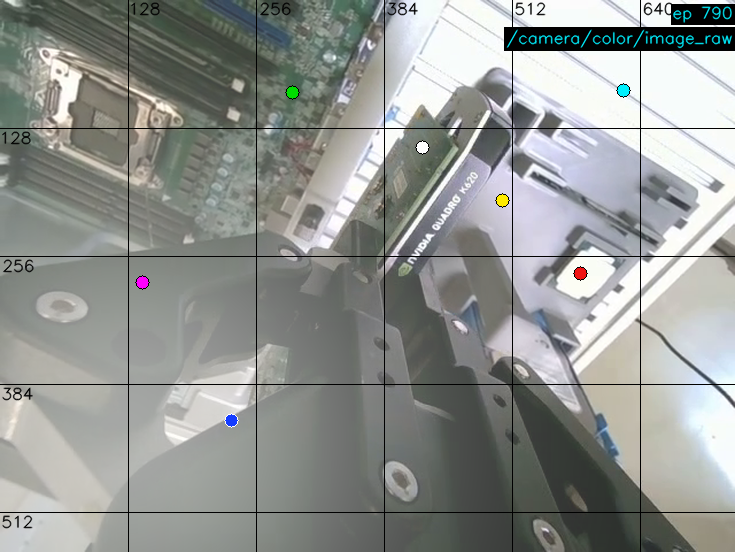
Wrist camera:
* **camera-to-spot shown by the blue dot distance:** 7.0 cm
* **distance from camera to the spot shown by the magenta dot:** 7.7 cm
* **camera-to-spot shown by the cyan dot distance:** 34.9 cm
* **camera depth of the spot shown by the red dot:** 40.8 cm
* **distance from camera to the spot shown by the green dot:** 32.9 cm
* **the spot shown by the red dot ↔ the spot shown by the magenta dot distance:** 40.4 cm
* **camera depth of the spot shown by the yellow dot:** 38.9 cm
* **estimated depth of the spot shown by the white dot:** 14.0 cm
